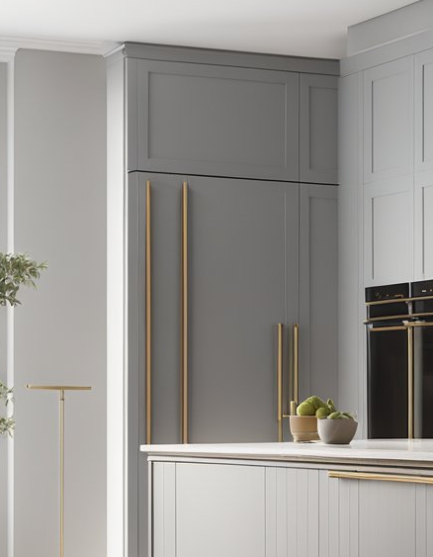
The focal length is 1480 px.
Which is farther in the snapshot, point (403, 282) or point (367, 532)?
point (403, 282)

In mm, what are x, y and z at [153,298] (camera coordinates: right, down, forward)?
(-313, 99, 7430)

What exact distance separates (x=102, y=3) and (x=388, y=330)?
2061 mm

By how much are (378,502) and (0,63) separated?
4258 mm

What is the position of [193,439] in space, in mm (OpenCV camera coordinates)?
(-117, 811, 7443)

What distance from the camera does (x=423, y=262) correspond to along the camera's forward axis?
22.7ft

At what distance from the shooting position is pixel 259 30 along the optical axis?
7.35m

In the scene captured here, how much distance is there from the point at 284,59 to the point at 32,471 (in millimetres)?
2495

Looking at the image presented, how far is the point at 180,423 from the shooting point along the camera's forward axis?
742cm

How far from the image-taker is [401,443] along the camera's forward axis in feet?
16.0

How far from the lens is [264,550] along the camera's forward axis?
15.2 feet

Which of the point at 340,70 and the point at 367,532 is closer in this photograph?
the point at 367,532

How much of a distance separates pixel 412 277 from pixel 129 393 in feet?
4.93

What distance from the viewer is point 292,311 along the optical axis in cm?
773

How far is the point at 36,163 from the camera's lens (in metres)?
7.66

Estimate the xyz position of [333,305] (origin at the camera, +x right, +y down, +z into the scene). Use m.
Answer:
(0.62, 0.14, 7.81)

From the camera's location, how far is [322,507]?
4.42 meters

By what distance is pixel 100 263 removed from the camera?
7.75 m

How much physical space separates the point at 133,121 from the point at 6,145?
2.42 feet

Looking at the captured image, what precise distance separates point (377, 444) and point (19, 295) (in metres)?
3.14

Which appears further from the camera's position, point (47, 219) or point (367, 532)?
point (47, 219)
